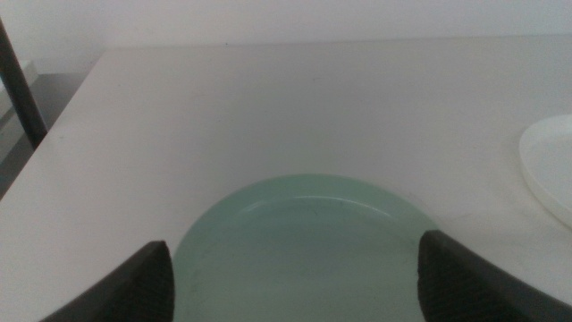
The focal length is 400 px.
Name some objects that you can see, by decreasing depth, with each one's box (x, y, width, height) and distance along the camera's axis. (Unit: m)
black pole: [0, 20, 47, 129]; 0.384 m
white plate: [519, 114, 53, 113]; 0.378 m
green plate: [173, 174, 263, 148]; 0.285 m

